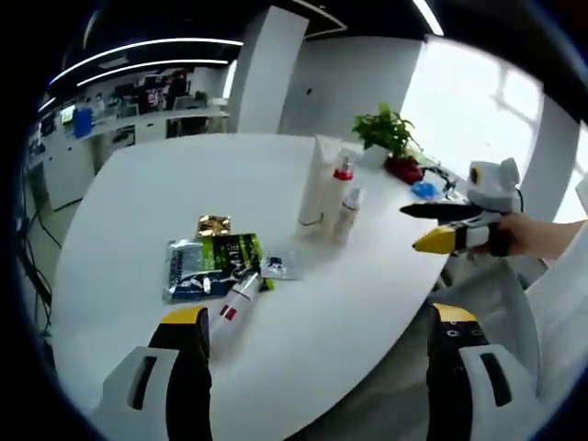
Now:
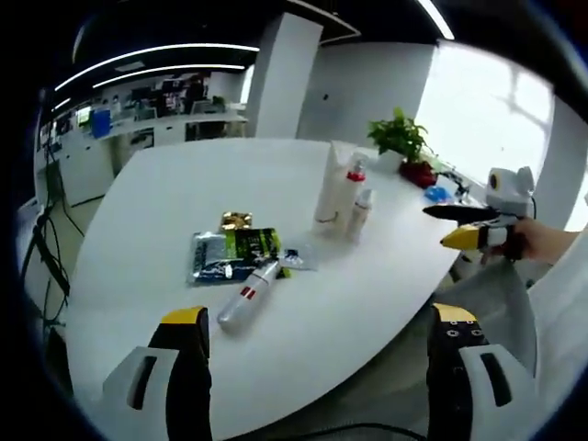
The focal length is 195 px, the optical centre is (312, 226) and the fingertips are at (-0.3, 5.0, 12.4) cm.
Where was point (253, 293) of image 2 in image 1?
[234, 313]
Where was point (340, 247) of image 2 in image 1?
[326, 252]
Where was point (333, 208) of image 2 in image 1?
[319, 209]
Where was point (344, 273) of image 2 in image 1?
[332, 281]
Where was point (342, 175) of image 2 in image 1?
[328, 172]
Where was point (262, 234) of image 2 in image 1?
[242, 241]
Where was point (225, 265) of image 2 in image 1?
[203, 277]
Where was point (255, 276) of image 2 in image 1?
[235, 291]
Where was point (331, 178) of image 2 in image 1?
[316, 176]
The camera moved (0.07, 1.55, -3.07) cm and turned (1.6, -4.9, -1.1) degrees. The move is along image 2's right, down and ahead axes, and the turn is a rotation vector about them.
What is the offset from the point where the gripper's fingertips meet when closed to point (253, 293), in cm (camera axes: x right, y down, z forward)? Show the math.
In image 1: (234, 313)
Lens distortion: too large to triangulate
Estimated depth ~ 21.9 cm
Right of the camera ~ -7.1 cm
Down from the camera ~ 8.2 cm
From the fingertips = (right, down, depth) - fingertips = (-7.1, 8.2, 21.9) - (-0.3, 5.0, 12.4) = (-6.8, 3.2, 9.5) cm
Between the fingers? no
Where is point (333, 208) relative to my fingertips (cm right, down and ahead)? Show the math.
In image 1: (319, 209)
Lens distortion: small
Without the rotation = (319, 209) rotated by (-1.6, 4.9, 1.1) degrees = (336, 215)
Parallax in y = 215 - 208 = 7 px, too small to triangulate
Estimated depth ~ 36.9 cm
Right of the camera ~ 4.1 cm
Down from the camera ~ -3.5 cm
From the fingertips = (right, down, depth) - fingertips = (4.1, -3.5, 36.9) - (-0.3, 5.0, 12.4) = (4.4, -8.5, 24.5) cm
Between the fingers? no
